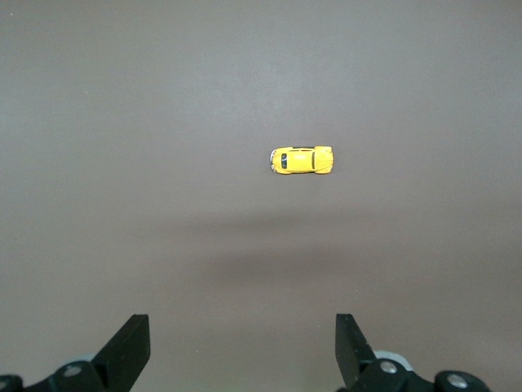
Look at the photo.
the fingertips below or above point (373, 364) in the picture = Above.
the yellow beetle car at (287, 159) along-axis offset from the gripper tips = 15.2 inches.
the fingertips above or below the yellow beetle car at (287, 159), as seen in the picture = Below.
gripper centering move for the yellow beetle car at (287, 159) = 2.0 inches to the right, 3.8 inches up.
